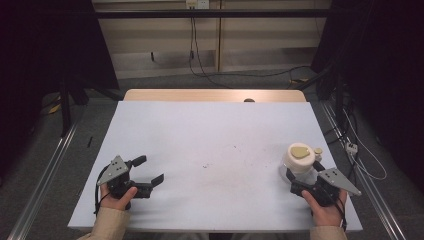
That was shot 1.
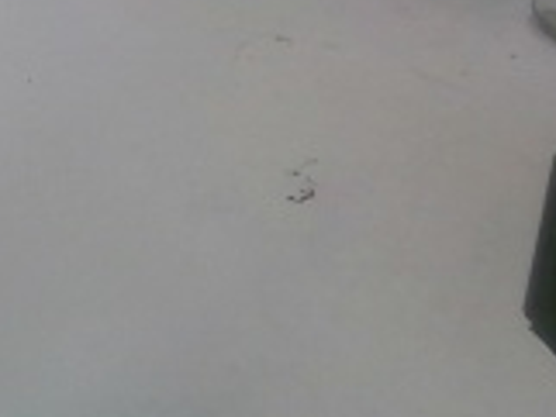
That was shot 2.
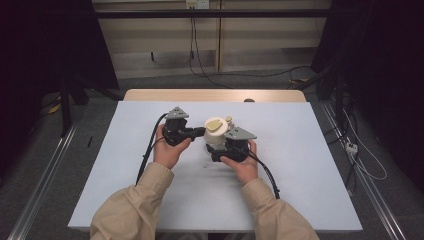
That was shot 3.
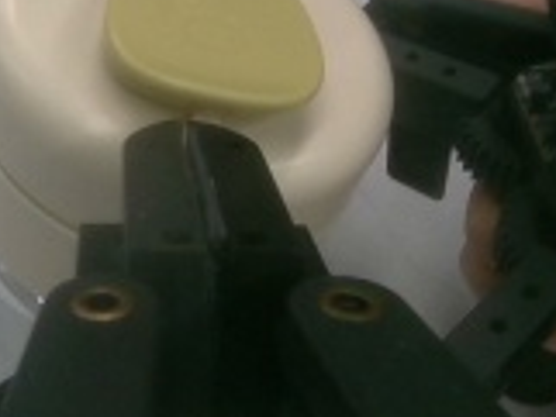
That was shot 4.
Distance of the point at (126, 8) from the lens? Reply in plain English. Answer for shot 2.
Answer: Seen from the camera, the point at (126, 8) lies at a depth of 36.1 centimeters.
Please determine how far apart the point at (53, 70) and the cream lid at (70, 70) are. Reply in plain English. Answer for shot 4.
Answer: Measured point to point, the point at (53, 70) and the cream lid at (70, 70) are 0.2 centimeters apart.
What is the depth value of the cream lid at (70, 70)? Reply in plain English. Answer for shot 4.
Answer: The camera is separated from the cream lid at (70, 70) by 9.7 centimeters.
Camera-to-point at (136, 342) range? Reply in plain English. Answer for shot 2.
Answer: The camera sees the point at (136, 342) at a depth of 19.8 centimeters.
